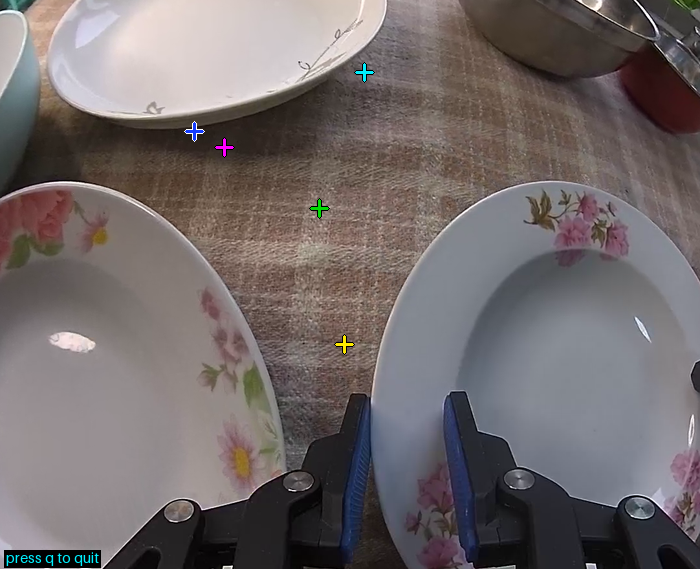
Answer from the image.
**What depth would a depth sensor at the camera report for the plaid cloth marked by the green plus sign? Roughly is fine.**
162 mm

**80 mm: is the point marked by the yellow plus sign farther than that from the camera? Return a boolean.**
True

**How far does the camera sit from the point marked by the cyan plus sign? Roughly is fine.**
186 mm

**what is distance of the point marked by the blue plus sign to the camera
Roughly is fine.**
160 mm

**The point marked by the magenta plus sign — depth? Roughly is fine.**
161 mm

